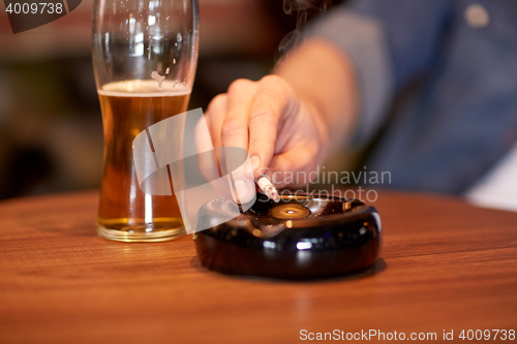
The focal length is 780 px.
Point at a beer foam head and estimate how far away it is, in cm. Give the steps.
Location: (144, 88)
Edges: (97, 90), (188, 89)
Apparent size = √((188 − 97)² + (90 − 89)²) = 91 px
Physical size ≈ 6.0 cm
Depth = focal length × physical size / apparent size = 780 × 6.0 / 91 = 51.4 cm
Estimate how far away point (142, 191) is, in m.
0.524
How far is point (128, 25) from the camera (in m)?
0.507
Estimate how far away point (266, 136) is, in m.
0.504
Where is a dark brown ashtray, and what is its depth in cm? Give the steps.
Location: (291, 238)
Edges: (195, 240), (379, 236)
Apparent size = √((379 − 195)² + (240 − 236)²) = 184 px
Physical size ≈ 10.4 cm
Depth = focal length × physical size / apparent size = 780 × 10.4 / 184 = 44.1 cm
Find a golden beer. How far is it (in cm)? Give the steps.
Location: (120, 162)
Edges: (130, 241), (139, 82)
Apparent size = √((139 − 130)² + (241 − 82)²) = 159 px
Physical size ≈ 10.6 cm
Depth = focal length × physical size / apparent size = 780 × 10.6 / 159 = 52.0 cm
